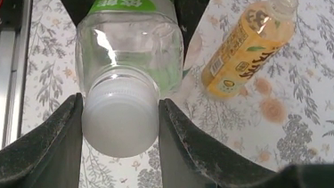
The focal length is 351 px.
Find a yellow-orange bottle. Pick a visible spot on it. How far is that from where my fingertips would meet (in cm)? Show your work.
Where the fingertips would meet: at (121, 105), depth: about 14.9 cm
Yellow-orange bottle: at (250, 45), depth: about 41.3 cm
Ahead = object depth - fingertip depth = 41.3 - 14.9 = 26.4 cm
Right of the fingertips: about 14.9 cm
Down from the fingertips: about -3.6 cm
Distance = sqrt(ahead^2 + right^2 + down^2) = sqrt(26.4^2 + 14.9^2 + (-3.6)^2) = 30.5 cm
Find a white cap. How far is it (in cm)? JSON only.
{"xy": [120, 119], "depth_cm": 13.9}
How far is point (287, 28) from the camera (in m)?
0.395
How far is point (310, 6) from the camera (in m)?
0.674
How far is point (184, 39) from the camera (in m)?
0.233
